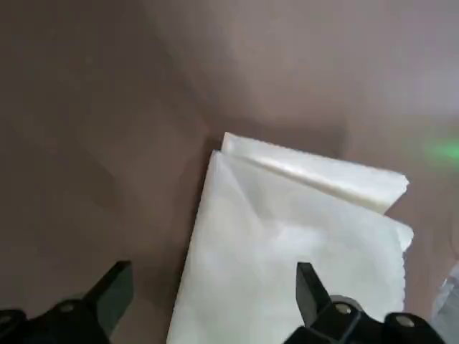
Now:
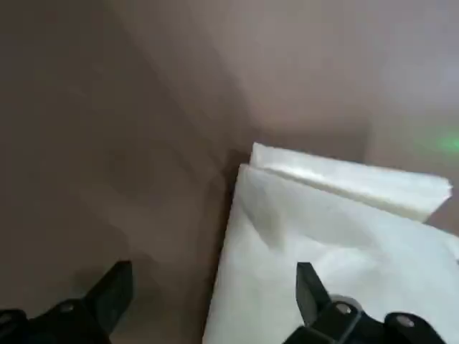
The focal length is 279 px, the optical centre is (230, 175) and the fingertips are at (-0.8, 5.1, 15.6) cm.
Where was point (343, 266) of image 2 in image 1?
[297, 243]
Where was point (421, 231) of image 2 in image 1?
[375, 219]
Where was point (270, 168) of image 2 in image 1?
[240, 156]
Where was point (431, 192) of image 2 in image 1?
[389, 185]
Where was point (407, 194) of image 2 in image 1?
[366, 186]
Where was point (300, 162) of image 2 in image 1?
[269, 152]
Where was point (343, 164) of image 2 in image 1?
[308, 156]
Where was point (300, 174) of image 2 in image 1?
[268, 162]
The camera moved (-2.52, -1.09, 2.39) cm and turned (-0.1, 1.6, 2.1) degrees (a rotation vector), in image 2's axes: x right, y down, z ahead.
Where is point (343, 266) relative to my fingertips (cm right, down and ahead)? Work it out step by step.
In image 1: (297, 243)
Lens distortion: small
With the camera's turn undone = (297, 243) rotated by (0.1, -1.6, -2.1) degrees = (291, 240)
Shift in x = 291 - 343 = -52 px
Pixels from centre = 291 - 230 = 61 px
Depth = (focal length · move right - pixels from centre · move ahead) / shift = (279 · (-2.52) - 61 · 2.39) / (-52) = (-703.08 - 145.79) / (-52) = -848.87 / (-52) = 16.3 cm
Right of the camera = (x - centre x) · depth / focal length = (343 - 230) · 16.3 / 279 = 6.6 cm
Down from the camera = (y - centre y) · depth / focal length = (266 - 175) · 16.3 / 279 = 5.3 cm
Offset = (right, down, depth) - fingertips = (6.6, 5.3, 16.3) - (-0.8, 5.1, 15.6) = (7.4, 0.2, 0.7) cm
Is that point where the fingertips would close? no
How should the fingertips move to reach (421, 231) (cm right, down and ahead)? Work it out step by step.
In image 1: (375, 219)
Lens distortion: small
With the camera's turn undone = (375, 219) rotated by (0.1, -1.6, -2.1) degrees = (367, 213)
Shift in x = 367 - 421 = -54 px
Pixels from centre = 367 - 230 = 137 px
Depth = (focal length · move right - pixels from centre · move ahead) / shift = (279 · (-2.52) - 137 · 2.39) / (-54) = (-703.08 - 327.43) / (-54) = -1030.51 / (-54) = 19.1 cm
Right of the camera = (x - centre x) · depth / focal length = (421 - 230) · 19.1 / 279 = 13.1 cm
Down from the camera = (y - centre y) · depth / focal length = (231 - 175) · 19.1 / 279 = 3.8 cm
Offset = (right, down, depth) - fingertips = (13.1, 3.8, 19.1) - (-0.8, 5.1, 15.6) = (13.9, -1.3, 3.5) cm
Is that point where the fingertips would close? no
